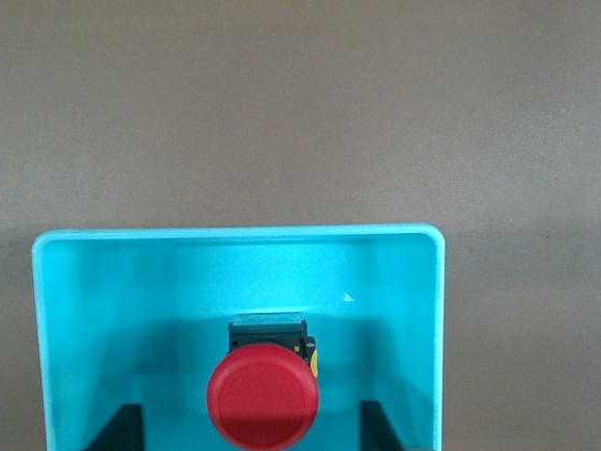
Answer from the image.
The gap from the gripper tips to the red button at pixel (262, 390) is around 0.021 m.
